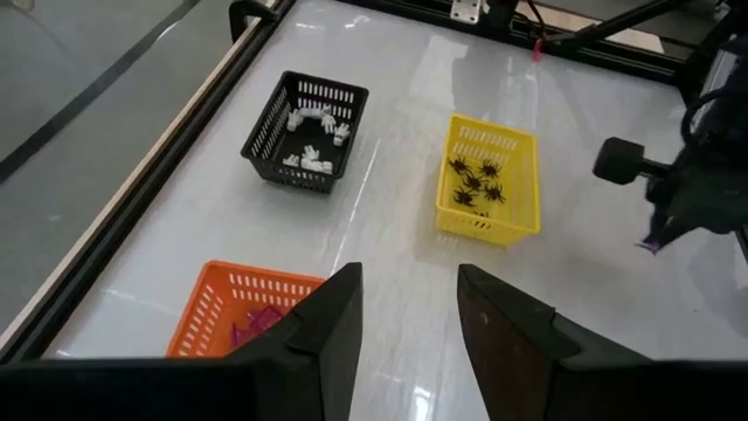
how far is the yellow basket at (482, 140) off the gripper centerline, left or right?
12.5 cm to the right

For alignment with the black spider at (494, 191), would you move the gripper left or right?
right

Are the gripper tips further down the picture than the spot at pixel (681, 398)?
no

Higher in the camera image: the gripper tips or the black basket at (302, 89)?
the black basket at (302, 89)

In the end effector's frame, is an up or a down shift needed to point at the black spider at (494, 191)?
down

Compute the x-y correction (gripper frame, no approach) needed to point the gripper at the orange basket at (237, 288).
14.1 cm to the left and 12.9 cm down

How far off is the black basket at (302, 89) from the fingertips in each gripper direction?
11.1 cm to the left, 4.1 cm up and 42.7 cm forward

